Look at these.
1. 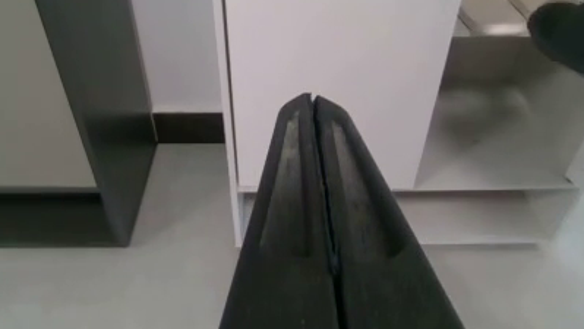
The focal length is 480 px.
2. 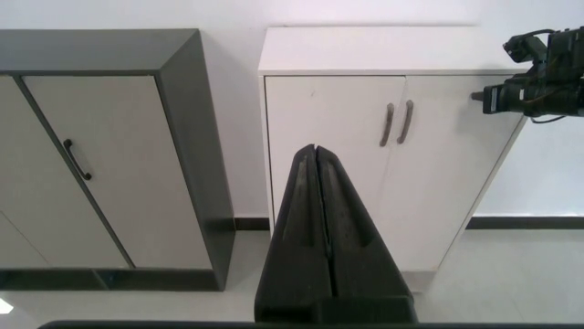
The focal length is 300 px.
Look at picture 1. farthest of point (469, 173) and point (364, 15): Point (469, 173)
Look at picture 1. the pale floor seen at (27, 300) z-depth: 25.4 in
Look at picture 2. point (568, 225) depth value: 42.8 in
